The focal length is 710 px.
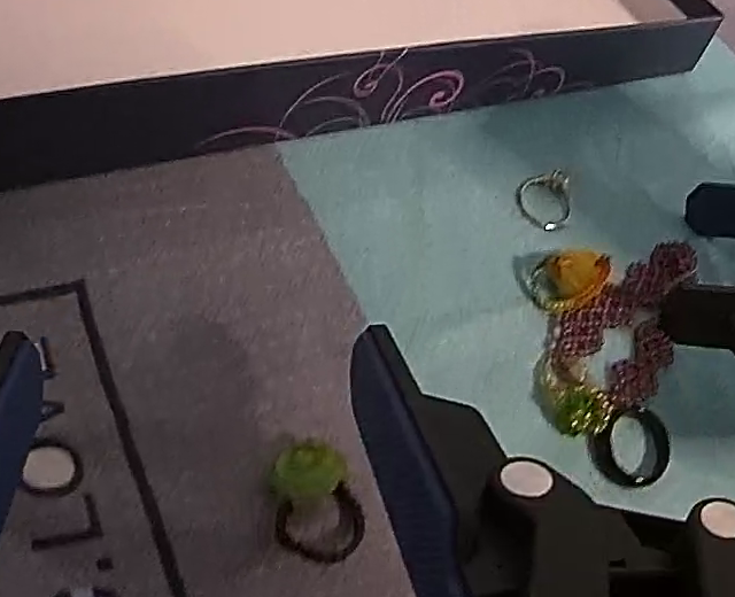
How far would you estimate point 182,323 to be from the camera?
0.522ft

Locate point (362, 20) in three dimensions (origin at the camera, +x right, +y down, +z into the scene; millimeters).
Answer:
(1, -97, 237)

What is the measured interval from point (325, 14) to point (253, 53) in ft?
0.122

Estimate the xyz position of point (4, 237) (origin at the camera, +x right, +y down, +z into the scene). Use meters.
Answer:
(-0.088, -0.013, 0.155)

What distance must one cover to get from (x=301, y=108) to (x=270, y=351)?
0.068m

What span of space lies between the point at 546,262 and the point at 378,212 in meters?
0.049

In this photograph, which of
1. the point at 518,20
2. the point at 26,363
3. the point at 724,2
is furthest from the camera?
the point at 724,2

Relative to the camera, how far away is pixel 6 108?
139 millimetres

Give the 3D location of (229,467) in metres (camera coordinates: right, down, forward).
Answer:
(-0.028, 0.036, 0.145)

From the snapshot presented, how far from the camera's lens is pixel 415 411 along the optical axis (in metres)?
0.100

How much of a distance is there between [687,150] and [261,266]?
17.6 centimetres

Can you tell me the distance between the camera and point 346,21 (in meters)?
0.234

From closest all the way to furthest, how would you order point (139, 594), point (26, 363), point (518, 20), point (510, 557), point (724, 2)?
point (510, 557) → point (26, 363) → point (139, 594) → point (518, 20) → point (724, 2)

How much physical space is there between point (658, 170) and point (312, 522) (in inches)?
6.86

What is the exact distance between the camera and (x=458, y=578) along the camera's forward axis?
7.6 cm

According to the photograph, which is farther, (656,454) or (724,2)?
(724,2)

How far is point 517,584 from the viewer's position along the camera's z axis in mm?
73

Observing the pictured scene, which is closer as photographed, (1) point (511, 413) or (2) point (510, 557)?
(2) point (510, 557)

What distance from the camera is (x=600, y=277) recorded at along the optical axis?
0.192 meters

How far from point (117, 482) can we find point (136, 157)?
85 millimetres

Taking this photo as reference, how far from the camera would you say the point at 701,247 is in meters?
0.224

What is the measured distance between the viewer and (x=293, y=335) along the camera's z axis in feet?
0.545

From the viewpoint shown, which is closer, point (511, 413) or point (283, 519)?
point (283, 519)
